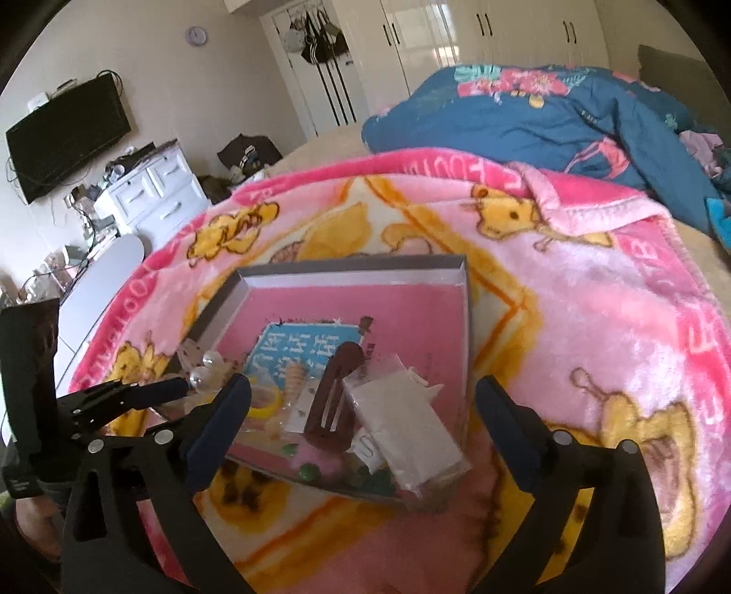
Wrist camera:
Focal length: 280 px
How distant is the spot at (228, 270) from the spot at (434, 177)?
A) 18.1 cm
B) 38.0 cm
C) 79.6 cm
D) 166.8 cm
B)
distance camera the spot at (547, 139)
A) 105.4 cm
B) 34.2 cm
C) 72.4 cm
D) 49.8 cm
B)
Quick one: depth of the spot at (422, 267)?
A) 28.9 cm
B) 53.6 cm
A)
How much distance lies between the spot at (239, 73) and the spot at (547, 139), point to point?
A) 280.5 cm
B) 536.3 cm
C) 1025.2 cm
A)
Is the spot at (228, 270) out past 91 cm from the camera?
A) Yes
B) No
B)
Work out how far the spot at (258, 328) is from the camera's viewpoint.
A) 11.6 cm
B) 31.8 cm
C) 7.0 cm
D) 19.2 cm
B)
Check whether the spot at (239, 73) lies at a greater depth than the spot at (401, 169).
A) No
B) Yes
B)
